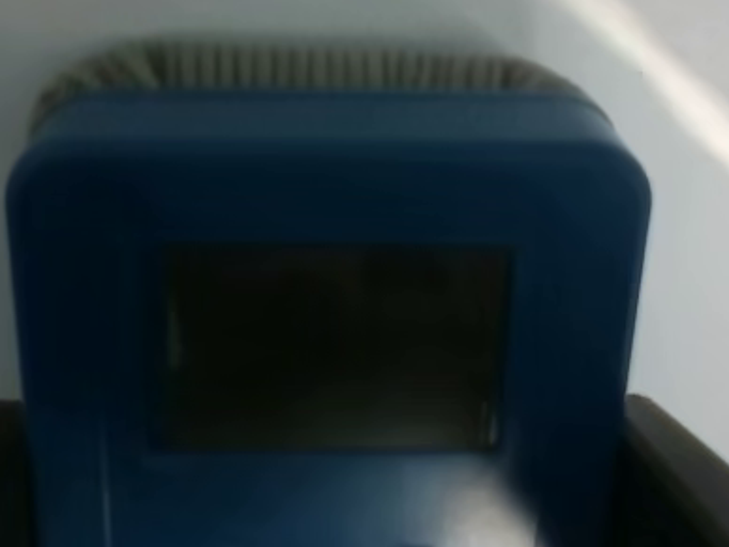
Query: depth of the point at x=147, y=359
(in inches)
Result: Approximately 3.9 in
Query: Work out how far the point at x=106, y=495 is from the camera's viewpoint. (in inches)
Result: Approximately 4.1 in
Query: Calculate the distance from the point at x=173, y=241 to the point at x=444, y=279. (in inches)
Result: Approximately 0.9 in
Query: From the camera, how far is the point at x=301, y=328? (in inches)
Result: Approximately 4.0 in
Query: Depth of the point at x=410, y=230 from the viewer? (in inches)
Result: Approximately 3.9 in
